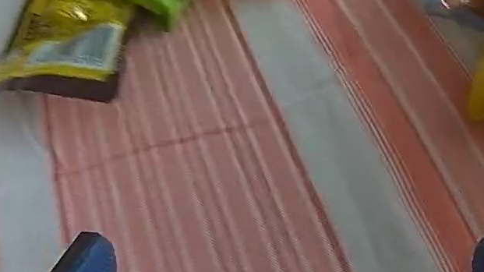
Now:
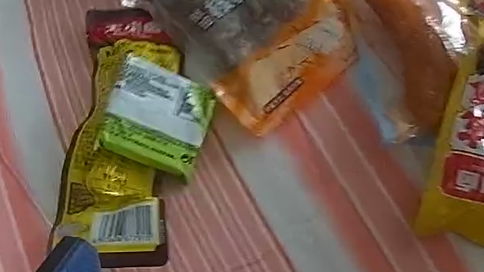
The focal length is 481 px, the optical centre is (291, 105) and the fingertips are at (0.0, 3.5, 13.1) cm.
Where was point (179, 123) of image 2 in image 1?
out of view
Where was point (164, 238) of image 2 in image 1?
[120, 69]
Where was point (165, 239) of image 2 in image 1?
[120, 71]
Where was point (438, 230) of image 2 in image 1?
out of view
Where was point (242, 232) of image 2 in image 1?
[228, 91]
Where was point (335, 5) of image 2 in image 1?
out of view
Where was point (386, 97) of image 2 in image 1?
out of view
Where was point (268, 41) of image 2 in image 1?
out of view
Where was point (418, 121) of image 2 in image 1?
out of view
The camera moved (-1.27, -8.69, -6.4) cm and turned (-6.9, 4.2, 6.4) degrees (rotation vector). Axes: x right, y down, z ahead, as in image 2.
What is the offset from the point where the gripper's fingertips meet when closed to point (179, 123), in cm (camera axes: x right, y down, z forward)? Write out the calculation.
Match in image 1: out of view, so can't triangulate
Depth by eye ≈ 24.3 cm
Right of the camera = (x - centre x) × depth / focal length = (179 - 291) × 24.3 / 481 = -5.7 cm
Down from the camera = (y - centre y) × depth / focal length = (123 - 105) × 24.3 / 481 = 0.9 cm
From the fingertips = (right, down, depth) - fingertips = (-5.7, 0.9, 24.3) - (0.0, 3.5, 13.1) = (-5.7, -2.6, 11.2) cm
Is that point where the fingertips would close? no
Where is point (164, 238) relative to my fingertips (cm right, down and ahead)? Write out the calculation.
Match in image 1: (120, 69)
Lens distortion: small
Corrected for the turn = (120, 69) rotated by (6.9, -4.2, -6.4) degrees = (70, 30)
Disparity in y = 30 - 238 = -208 px
Pixels from centre = 30 - 105 = -75 px
Depth = (focal length × move down - pixels from centre × move ahead) / disparity = (481 × (-8.69) - (-75) × (-6.4)) / (-208) = (-4179.89 - 480) / (-208) = -4659.89 / (-208) = 22.4 cm
Right of the camera ≈ -6.2 cm
Down from the camera ≈ 6.5 cm
From the fingertips = (right, down, depth) - fingertips = (-6.2, 6.5, 22.4) - (0.0, 3.5, 13.1) = (-6.2, 3.0, 9.3) cm
Is that point where the fingertips would close? no
